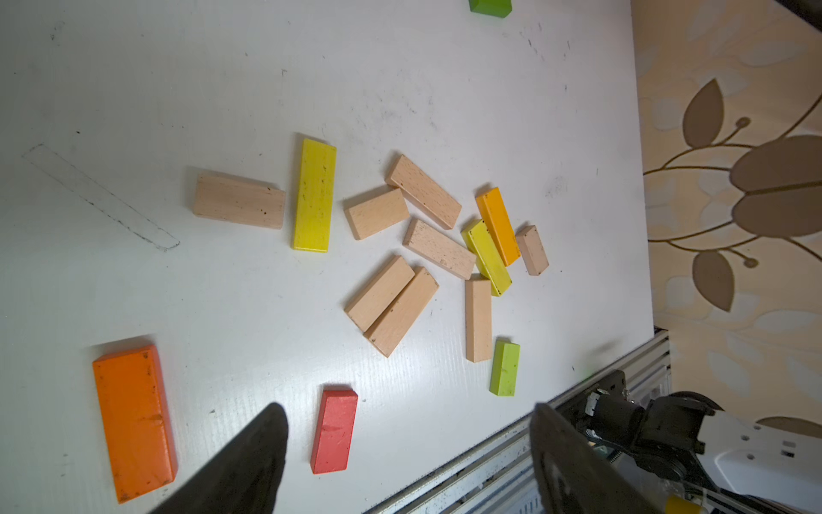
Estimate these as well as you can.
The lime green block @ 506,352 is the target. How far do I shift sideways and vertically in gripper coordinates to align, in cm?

right 12, down 17

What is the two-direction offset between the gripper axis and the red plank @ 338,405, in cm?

left 6, down 13

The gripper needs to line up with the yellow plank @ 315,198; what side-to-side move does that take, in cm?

left 8

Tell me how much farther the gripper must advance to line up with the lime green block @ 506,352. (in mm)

203

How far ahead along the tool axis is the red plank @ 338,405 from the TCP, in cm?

11

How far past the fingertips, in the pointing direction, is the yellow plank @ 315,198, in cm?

18

